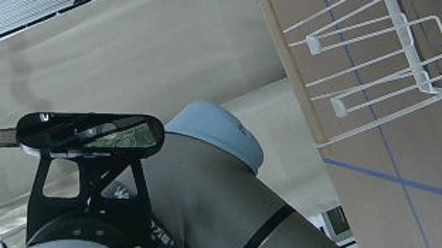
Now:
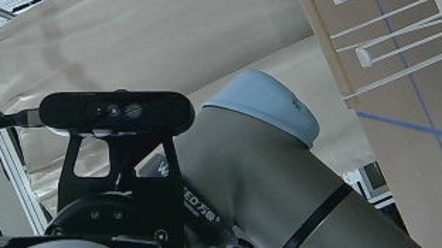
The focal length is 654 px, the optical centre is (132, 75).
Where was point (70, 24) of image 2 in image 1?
[39, 60]
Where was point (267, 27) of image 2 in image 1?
[235, 70]
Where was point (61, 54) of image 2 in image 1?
[29, 89]
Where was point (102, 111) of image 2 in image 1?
moved
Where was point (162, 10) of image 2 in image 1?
[132, 49]
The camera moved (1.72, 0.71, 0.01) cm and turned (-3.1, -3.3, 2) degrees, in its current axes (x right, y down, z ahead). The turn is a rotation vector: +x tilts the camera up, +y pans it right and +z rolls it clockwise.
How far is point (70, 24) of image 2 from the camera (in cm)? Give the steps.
In image 1: (39, 60)
Lens distortion: small
Corrected for the turn = (39, 60) rotated by (3.1, 3.3, -2) degrees = (76, 27)
Disparity in x = 76 − 70 = 6 px, too small to triangulate
Depth ≈ 179.1 cm
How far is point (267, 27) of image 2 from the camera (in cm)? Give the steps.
In image 1: (235, 70)
Lens distortion: small
Corrected for the turn = (235, 70) rotated by (3.1, 3.3, -2) degrees = (273, 30)
Disparity in x = 273 − 267 = 6 px, too small to triangulate
Depth ≈ 173.5 cm
